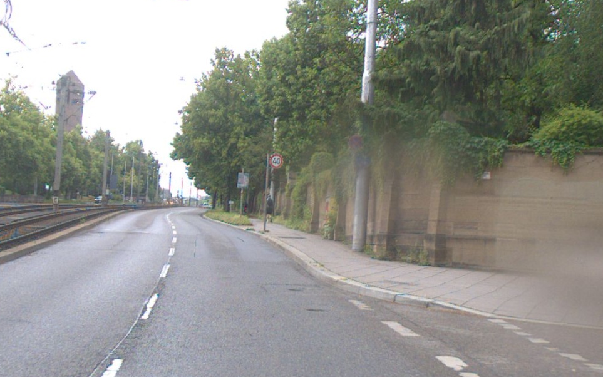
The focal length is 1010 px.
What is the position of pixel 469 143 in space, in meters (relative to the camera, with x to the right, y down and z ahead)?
(3.90, -1.00, 23.45)

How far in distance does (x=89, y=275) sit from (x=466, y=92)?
38.4 feet

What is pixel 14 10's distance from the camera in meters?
27.9

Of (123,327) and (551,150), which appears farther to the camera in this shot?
(551,150)

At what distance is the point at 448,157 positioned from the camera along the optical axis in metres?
23.6

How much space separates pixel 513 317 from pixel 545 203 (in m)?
9.22

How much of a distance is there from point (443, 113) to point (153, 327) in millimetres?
15547

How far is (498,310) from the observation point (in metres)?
14.9

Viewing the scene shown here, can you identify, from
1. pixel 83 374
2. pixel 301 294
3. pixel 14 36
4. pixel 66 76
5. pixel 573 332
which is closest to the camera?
pixel 83 374

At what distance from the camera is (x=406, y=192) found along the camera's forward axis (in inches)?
994

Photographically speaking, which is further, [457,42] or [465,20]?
[465,20]

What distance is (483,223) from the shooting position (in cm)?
2345

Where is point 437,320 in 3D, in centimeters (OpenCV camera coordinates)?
(181, 167, 1344)

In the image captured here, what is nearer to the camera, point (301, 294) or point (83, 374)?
point (83, 374)

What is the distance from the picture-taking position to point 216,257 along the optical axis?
79.4 ft

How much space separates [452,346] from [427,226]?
1359 centimetres

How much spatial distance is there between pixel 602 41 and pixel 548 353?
17048 mm

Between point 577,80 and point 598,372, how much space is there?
76.5 ft

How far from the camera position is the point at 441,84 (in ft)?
80.1

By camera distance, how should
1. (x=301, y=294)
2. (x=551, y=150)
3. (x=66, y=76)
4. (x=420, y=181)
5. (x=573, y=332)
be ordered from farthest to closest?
(x=66, y=76) → (x=420, y=181) → (x=551, y=150) → (x=301, y=294) → (x=573, y=332)

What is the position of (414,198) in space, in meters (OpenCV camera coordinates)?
(2.79, 0.24, 24.90)

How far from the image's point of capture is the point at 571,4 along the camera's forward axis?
1059 inches

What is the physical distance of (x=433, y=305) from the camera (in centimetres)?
1534
